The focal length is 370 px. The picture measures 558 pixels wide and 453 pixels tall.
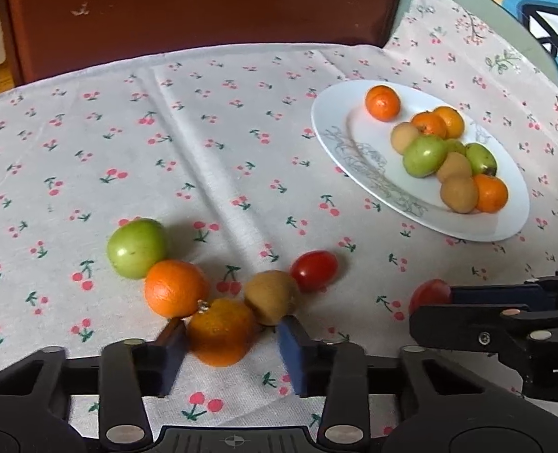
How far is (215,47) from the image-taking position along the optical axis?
0.348m

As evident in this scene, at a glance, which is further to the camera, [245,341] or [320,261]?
[320,261]

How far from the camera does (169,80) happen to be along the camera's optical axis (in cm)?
30.7

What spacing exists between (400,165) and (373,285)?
0.385 feet

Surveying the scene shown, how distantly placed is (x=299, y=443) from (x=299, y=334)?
0.212 feet

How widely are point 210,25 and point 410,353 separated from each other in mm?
348

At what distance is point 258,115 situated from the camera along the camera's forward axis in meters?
0.293

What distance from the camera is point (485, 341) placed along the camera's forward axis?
118mm

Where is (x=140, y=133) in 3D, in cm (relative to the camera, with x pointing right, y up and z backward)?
(-10.0, 6.9, -25.5)

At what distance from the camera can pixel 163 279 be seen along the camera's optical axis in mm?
156

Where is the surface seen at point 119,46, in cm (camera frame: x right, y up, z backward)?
(-14.5, 17.0, -29.7)

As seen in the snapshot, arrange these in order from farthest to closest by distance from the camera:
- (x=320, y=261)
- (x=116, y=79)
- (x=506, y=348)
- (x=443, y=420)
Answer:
(x=116, y=79)
(x=320, y=261)
(x=506, y=348)
(x=443, y=420)

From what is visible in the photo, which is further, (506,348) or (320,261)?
(320,261)

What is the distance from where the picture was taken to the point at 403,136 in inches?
10.71

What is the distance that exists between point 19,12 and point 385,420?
381 millimetres

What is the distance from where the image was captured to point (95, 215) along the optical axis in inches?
7.91

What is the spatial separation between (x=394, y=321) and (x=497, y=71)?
323 mm

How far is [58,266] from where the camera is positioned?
0.173 meters

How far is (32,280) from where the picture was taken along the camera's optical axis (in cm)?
16.4

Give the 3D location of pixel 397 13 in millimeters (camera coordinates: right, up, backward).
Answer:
(165, 282, -423)

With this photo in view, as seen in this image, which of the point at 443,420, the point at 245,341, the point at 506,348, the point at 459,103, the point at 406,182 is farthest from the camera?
the point at 459,103

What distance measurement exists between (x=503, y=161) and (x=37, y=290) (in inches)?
15.01

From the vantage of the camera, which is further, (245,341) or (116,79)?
(116,79)
